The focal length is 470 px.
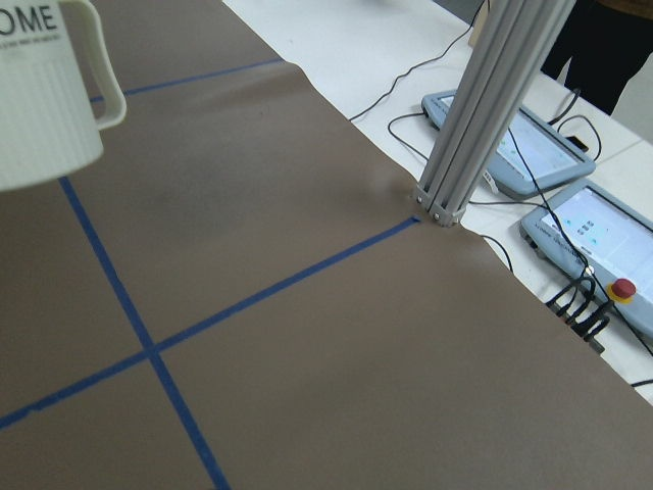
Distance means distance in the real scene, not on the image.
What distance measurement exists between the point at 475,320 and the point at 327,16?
0.945m

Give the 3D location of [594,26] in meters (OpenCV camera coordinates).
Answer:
(0.750, -0.611, 1.321)

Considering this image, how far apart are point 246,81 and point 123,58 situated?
19.5 centimetres

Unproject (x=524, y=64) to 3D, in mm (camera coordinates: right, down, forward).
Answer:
(184, -167, 440)

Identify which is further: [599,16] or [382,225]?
[599,16]

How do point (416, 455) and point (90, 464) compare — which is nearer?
point (90, 464)

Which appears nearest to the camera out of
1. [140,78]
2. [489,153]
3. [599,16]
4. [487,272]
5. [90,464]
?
[90,464]

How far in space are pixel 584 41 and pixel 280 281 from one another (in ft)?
4.318

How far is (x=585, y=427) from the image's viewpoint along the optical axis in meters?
0.461

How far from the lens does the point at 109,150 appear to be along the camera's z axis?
608 millimetres

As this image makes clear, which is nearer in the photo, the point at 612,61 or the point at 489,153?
the point at 489,153

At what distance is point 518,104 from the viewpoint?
48.2 centimetres

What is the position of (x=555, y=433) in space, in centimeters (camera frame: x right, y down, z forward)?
(21.9, 18.2, 45.2)

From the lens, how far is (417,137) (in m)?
0.910

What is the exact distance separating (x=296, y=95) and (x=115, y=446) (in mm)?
561

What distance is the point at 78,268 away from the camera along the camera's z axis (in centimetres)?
48.5

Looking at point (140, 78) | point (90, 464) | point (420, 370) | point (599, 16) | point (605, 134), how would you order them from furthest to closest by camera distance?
point (599, 16) → point (605, 134) → point (140, 78) → point (420, 370) → point (90, 464)

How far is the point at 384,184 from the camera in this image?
64.8 cm

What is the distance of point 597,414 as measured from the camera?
47.2 centimetres

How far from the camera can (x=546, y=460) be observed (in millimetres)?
433

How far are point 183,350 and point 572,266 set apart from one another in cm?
57.3

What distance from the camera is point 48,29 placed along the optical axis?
22.3 centimetres
